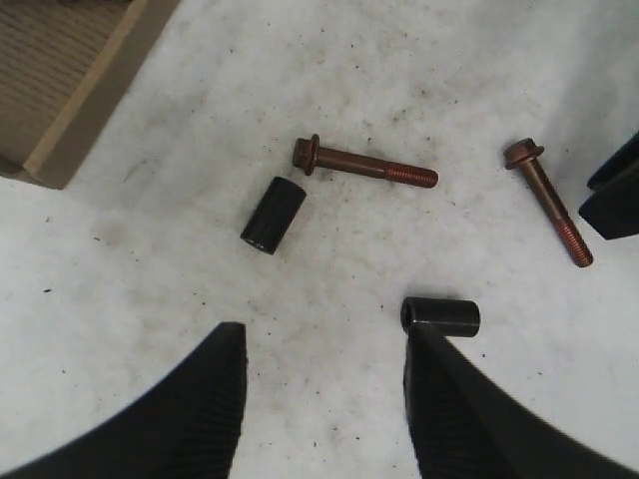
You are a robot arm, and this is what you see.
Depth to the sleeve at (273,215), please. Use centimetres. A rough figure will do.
That's 22 centimetres.

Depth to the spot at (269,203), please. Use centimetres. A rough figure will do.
That's 22 centimetres.

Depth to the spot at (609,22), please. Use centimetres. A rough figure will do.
That's 28 centimetres.

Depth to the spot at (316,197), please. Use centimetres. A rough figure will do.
That's 24 centimetres.

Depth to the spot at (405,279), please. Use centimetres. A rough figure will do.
That's 25 centimetres.

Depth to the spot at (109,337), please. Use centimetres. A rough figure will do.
That's 22 centimetres.

